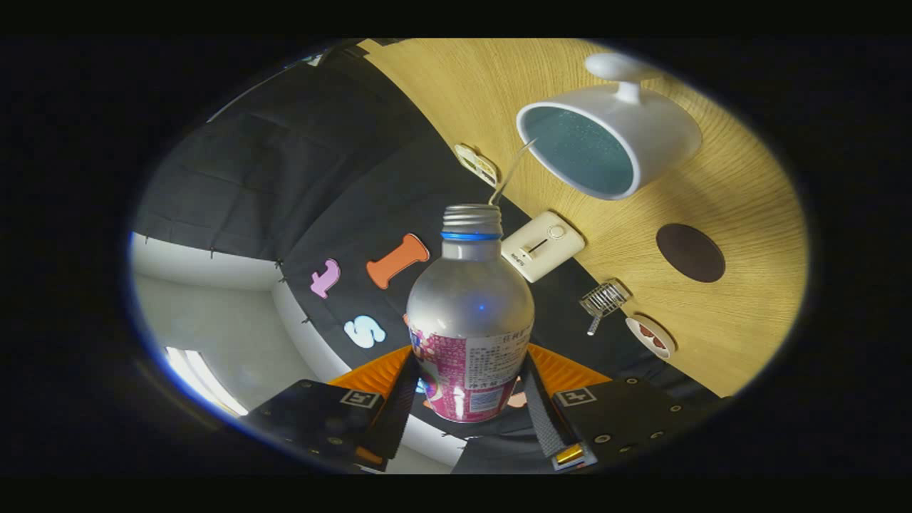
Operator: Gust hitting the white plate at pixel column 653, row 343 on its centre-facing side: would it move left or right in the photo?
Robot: right
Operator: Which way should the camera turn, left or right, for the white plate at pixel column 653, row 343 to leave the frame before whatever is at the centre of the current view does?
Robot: left
